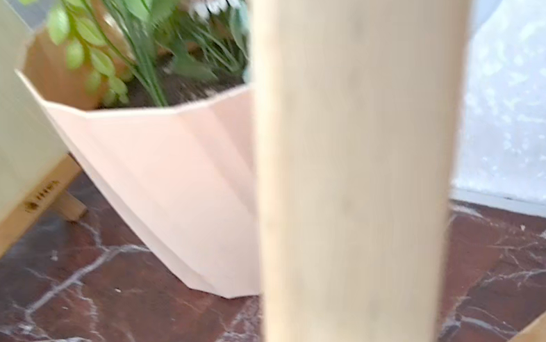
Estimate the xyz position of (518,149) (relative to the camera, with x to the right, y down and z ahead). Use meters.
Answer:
(0.217, -0.017, 0.391)

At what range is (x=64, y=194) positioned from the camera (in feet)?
1.553

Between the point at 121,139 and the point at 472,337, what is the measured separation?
0.257 meters

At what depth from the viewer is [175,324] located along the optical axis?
14.60 inches

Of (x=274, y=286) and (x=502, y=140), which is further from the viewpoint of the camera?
(x=502, y=140)

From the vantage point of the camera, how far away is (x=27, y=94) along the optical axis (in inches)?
17.80

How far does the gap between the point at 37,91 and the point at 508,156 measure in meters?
0.361

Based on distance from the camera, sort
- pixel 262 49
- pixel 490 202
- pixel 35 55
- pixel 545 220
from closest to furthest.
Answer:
pixel 262 49
pixel 35 55
pixel 545 220
pixel 490 202

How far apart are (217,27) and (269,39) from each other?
0.310m

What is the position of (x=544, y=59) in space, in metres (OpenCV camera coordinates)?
(0.207, -0.079, 0.341)

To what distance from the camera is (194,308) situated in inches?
14.87

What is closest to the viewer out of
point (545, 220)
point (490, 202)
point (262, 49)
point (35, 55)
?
point (262, 49)

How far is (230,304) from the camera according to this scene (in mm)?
373

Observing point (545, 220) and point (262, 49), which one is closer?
point (262, 49)

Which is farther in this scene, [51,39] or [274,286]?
[51,39]

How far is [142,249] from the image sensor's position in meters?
0.437

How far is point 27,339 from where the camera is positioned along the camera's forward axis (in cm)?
39.0

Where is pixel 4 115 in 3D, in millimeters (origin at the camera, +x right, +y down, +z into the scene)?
(-222, -41, 434)

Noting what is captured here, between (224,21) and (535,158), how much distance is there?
278 mm

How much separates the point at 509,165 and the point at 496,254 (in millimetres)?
89

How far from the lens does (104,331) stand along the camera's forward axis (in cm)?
37.9

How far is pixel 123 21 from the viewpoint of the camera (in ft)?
0.989

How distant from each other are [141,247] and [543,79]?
36.6cm
